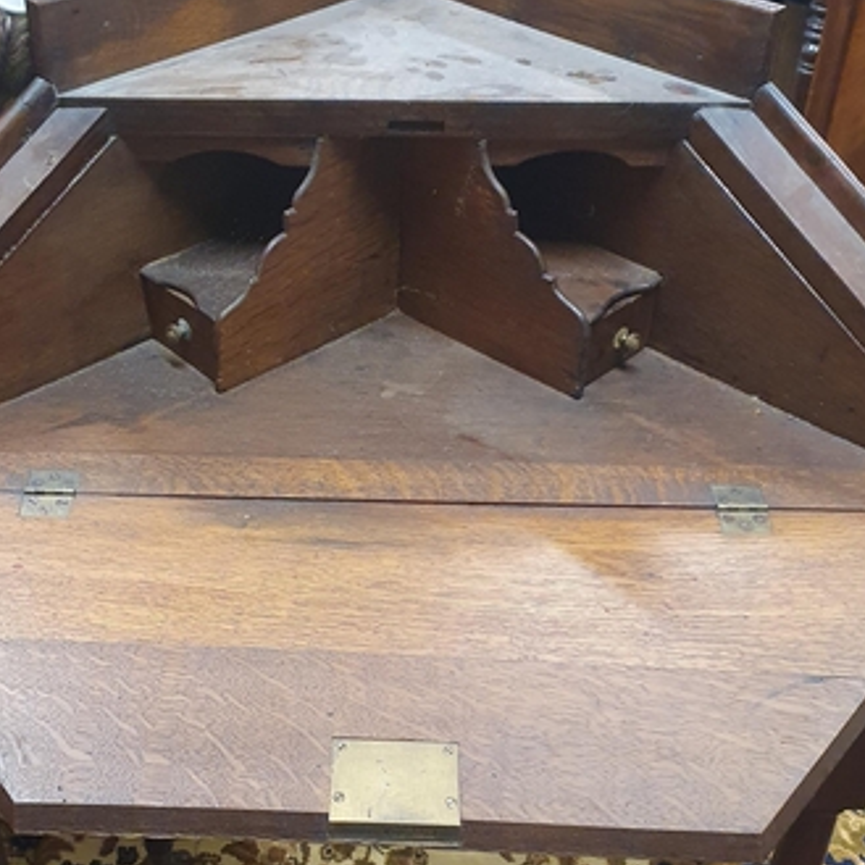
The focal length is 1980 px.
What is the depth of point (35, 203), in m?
1.330
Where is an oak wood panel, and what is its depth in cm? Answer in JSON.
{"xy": [408, 435], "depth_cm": 136.1}
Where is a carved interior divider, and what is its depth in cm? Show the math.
Pixel: (285, 272)
Edge pixels: (174, 350), (395, 195)
Span in pixels = √((395 - 174)² + (350 - 195)²) = 270 px
Actual span ≈ 19.1 cm
Distance = focal length · actual span / span in pixels = 1980 · 19.1 / 270 = 140.1 cm
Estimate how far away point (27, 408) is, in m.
1.383
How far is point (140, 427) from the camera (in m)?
1.370
